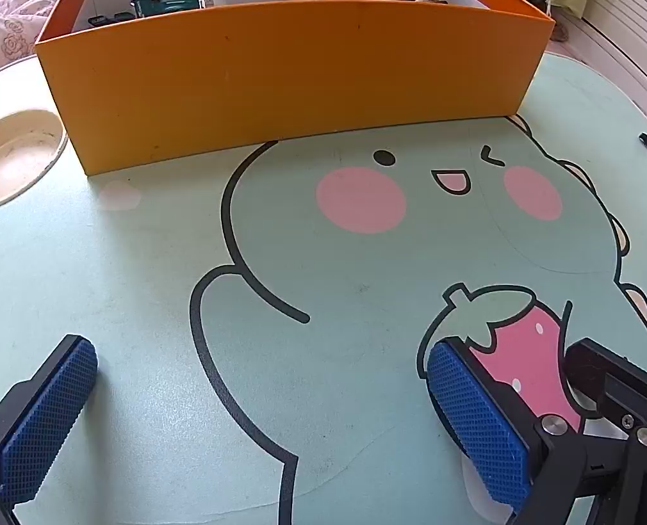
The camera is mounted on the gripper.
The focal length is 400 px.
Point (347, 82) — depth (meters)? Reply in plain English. I'd estimate 0.149 m.
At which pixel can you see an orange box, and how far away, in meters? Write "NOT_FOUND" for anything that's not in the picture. (288, 82), 0.139 m
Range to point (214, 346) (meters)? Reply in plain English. 0.115 m.
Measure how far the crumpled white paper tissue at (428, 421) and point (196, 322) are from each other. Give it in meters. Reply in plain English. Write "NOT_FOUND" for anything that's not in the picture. NOT_FOUND
